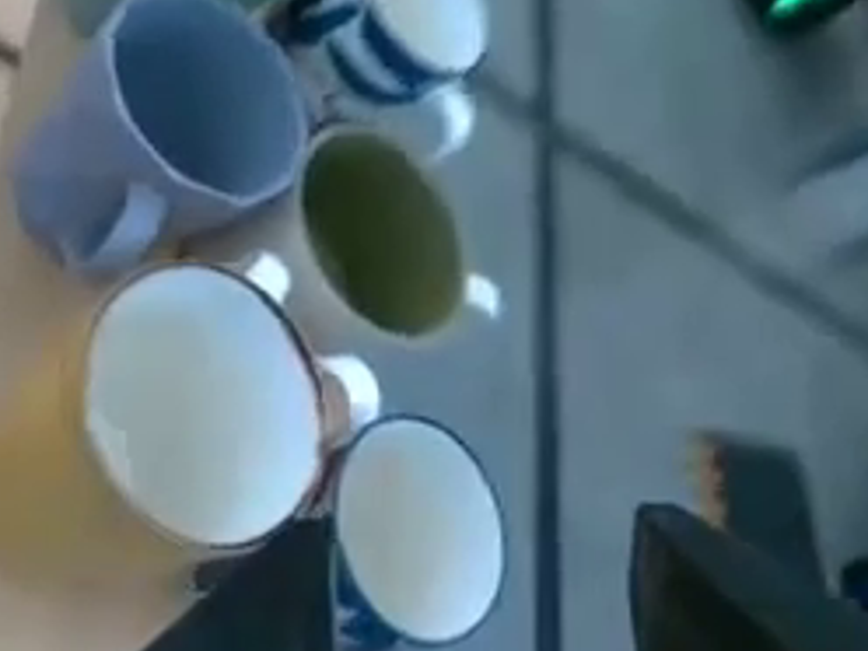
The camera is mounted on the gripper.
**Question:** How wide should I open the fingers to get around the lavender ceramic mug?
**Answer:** It's about 8.0 cm across.

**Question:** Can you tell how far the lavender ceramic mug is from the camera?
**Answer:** 44.0 cm from the camera.

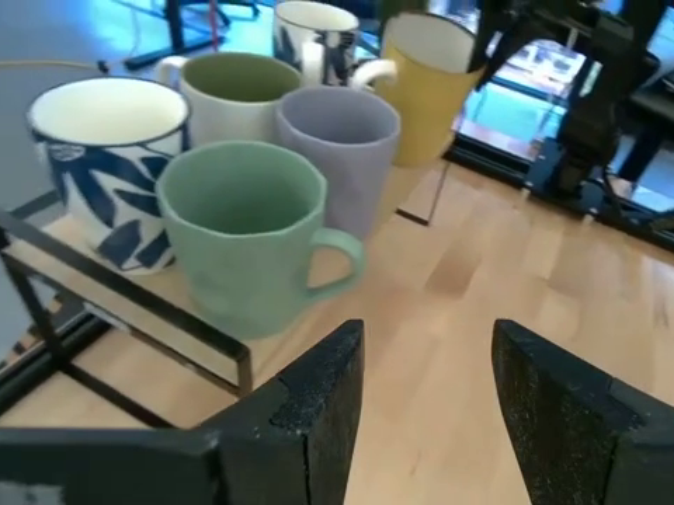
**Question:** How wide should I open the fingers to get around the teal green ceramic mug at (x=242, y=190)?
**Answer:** It's about 9.1 cm across.

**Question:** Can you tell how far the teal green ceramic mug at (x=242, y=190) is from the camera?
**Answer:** 28.1 cm from the camera.

